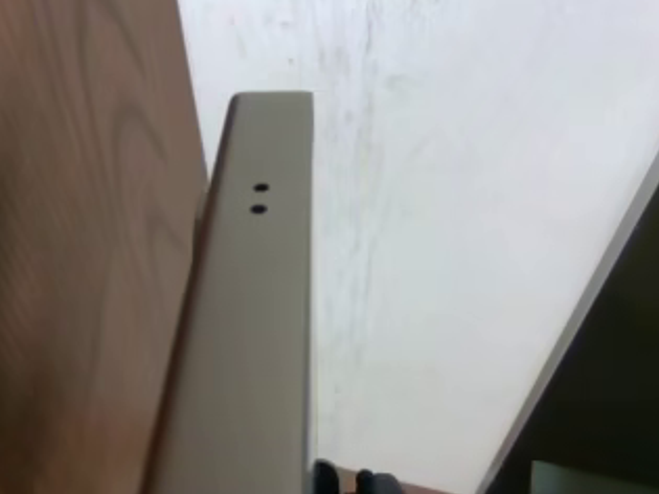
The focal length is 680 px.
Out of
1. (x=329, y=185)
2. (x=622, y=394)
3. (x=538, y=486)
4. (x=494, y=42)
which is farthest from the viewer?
(x=538, y=486)

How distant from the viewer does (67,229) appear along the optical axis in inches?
16.00

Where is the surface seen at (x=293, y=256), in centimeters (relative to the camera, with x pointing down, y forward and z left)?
(0.1, 10.0, 0.5)

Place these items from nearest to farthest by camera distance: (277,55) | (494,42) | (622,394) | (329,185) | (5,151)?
1. (5,151)
2. (494,42)
3. (277,55)
4. (329,185)
5. (622,394)

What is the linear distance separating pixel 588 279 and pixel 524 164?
15.4cm

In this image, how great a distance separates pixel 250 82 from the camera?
531 mm

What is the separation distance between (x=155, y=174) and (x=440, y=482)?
2.403 feet

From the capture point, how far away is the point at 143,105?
472mm

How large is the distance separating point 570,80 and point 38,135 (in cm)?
33.7

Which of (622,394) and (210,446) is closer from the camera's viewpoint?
(210,446)

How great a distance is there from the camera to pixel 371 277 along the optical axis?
27.03 inches

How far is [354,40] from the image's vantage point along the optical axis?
0.478 metres

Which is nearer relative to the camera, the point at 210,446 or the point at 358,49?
the point at 210,446

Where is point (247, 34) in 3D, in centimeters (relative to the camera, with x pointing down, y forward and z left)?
(-15.4, 49.6, 6.0)

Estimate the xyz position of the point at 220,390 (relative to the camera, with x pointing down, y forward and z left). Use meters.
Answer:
(0.017, 0.080, 0.013)

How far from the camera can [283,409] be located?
0.079m

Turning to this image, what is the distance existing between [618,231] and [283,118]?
498 millimetres

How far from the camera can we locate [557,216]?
0.565 meters

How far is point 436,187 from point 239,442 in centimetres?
50.9

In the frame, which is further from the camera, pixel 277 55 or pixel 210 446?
pixel 277 55

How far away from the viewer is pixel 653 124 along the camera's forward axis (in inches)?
18.84

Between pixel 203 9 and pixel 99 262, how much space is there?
0.196 metres

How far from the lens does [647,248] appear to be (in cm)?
57.7
